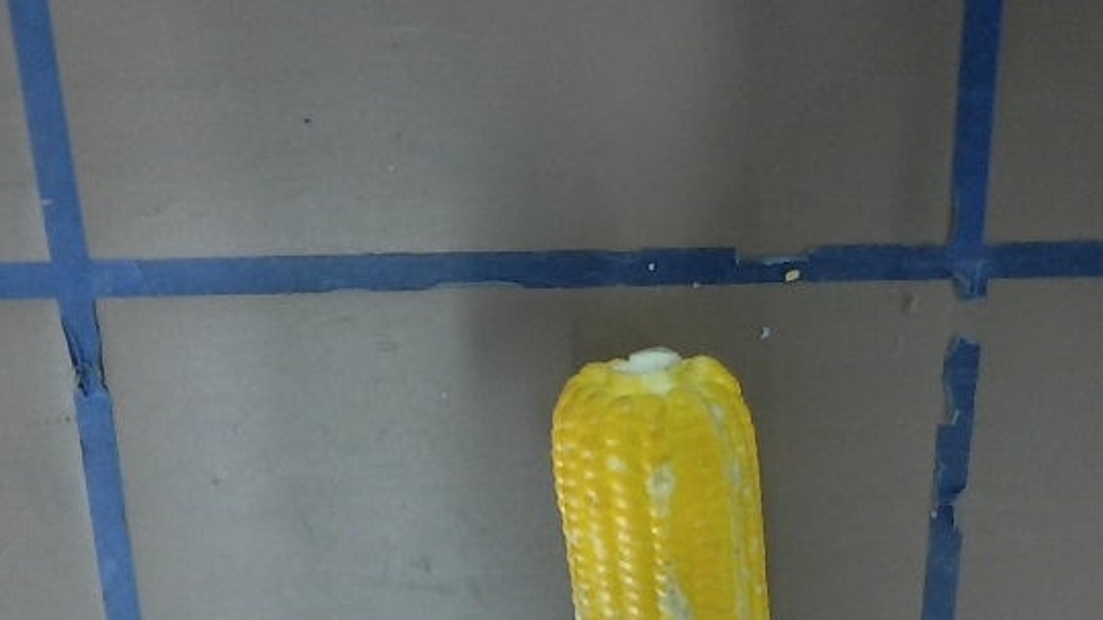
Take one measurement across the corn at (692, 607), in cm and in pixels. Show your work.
True size ~ 4.8 cm
Opposite edges: (576, 616), (766, 602)
Size in the image = sqrt((766 - 576)**2 + (616 - 602)**2) = 191 px
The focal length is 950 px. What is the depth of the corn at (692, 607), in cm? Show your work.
Distance from the camera = focal length * true size / size in the image = 950 * 4.8 / 191 = 23.9 cm
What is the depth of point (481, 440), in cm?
26.7
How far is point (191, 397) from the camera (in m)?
0.26
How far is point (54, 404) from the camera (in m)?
0.26
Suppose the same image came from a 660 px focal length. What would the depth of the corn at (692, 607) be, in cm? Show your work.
Distance from the camera = focal length * true size / size in the image = 660 * 4.8 / 191 = 16.6 cm
